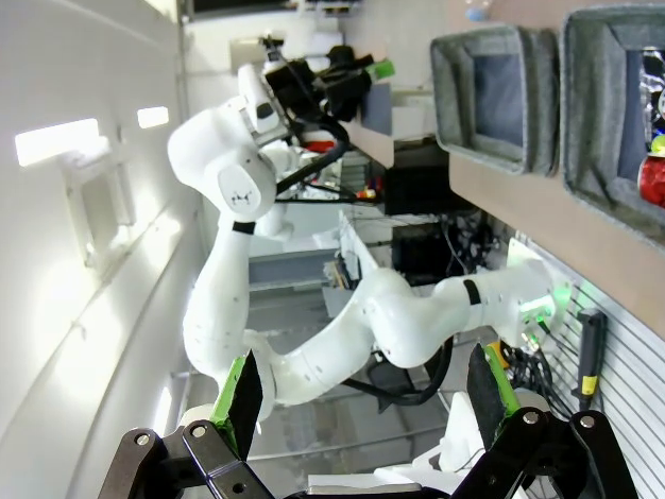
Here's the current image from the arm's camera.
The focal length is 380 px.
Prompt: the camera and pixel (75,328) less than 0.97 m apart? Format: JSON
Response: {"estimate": false}

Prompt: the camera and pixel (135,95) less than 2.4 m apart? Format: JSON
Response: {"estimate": false}

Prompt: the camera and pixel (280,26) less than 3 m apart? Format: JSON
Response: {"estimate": false}

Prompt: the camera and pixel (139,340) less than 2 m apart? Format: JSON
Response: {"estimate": false}

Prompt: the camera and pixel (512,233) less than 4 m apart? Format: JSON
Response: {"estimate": true}

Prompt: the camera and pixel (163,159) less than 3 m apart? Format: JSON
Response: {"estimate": false}

